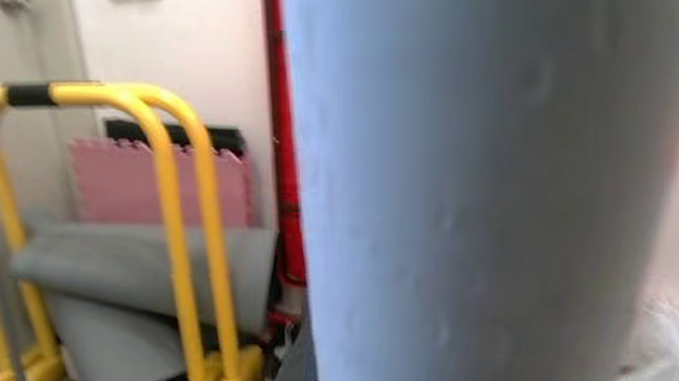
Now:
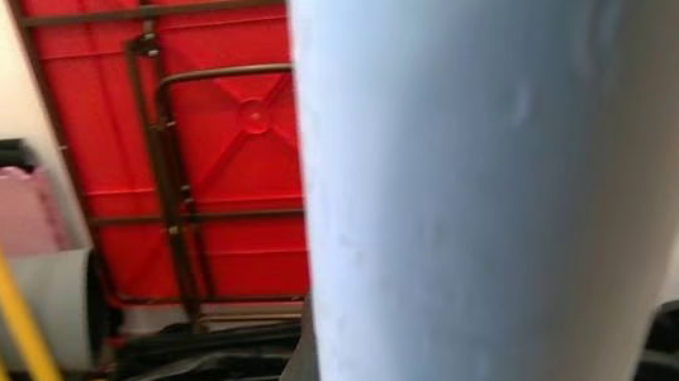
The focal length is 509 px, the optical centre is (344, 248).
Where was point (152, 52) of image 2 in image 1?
hidden
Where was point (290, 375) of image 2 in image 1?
on the gripper
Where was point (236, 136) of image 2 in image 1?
hidden
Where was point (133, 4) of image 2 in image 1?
hidden
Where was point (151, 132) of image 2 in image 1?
hidden
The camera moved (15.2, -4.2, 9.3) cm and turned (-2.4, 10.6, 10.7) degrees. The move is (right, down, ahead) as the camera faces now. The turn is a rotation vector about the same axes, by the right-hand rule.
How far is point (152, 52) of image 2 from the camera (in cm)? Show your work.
In image 1: hidden, so can't triangulate
Depth ≈ 92.0 cm
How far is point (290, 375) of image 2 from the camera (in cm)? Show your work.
In image 1: it moves with the camera, so can't triangulate
Depth ≈ 7.6 cm
